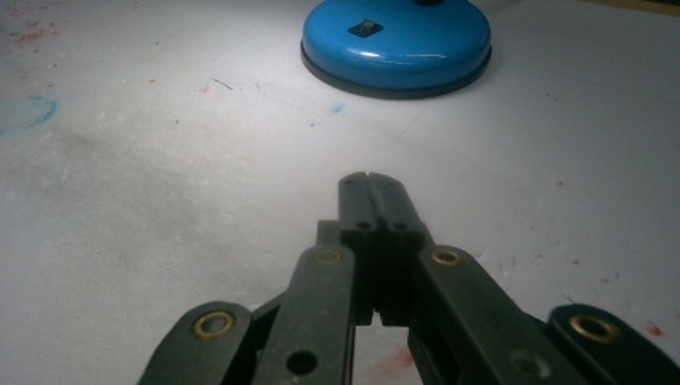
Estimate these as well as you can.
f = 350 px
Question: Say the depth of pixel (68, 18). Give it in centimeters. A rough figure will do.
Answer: Estimated at 33 centimeters.

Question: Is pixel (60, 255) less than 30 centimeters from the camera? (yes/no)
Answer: Yes

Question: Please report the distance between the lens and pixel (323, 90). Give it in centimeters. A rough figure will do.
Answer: It's 24 centimeters away.

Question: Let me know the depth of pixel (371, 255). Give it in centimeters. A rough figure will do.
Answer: It's roughly 8 centimeters from the lens.

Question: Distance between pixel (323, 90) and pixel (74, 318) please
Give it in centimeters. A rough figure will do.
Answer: The distance is about 18 centimeters.

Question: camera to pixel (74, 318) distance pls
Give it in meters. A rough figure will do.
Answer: Maybe 0.13 meters.

